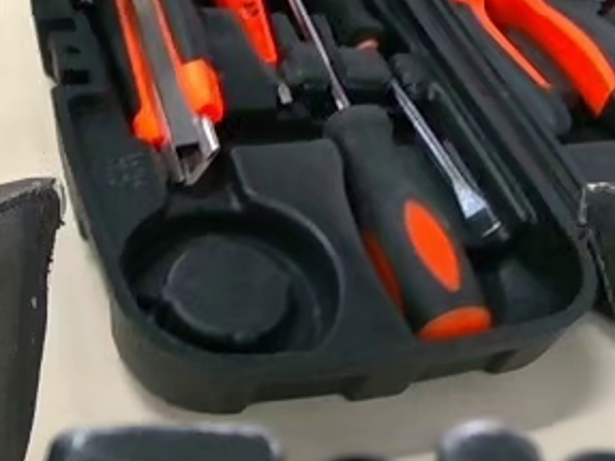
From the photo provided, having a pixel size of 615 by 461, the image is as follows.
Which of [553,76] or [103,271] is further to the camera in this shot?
[553,76]

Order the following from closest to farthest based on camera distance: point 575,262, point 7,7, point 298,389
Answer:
point 298,389, point 575,262, point 7,7

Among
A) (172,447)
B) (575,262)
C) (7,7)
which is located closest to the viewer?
(172,447)

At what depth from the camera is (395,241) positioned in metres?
0.245

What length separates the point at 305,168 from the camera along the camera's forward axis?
0.257 meters

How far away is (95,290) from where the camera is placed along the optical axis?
23.5 centimetres

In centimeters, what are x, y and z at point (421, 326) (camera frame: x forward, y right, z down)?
(23.1, 3.0, 2.5)

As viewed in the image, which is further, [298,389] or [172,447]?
[298,389]

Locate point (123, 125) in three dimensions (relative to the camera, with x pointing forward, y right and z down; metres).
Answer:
(0.252, -0.055, -0.032)

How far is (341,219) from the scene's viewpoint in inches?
9.66

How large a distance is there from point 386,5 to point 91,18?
11.6 centimetres

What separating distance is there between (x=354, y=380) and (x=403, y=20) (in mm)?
165

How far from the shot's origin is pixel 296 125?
0.943ft

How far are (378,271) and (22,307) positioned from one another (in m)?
0.165

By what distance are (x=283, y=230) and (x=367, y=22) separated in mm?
112

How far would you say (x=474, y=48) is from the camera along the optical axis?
31.1cm

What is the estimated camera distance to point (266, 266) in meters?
0.234

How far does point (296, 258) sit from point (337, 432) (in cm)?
4.8

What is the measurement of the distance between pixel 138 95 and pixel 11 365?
0.629ft

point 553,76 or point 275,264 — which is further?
point 553,76

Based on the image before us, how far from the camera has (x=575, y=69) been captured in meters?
0.328

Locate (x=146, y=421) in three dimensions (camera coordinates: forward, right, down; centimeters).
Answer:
(21.1, -4.0, 4.7)

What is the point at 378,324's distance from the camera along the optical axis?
0.224m
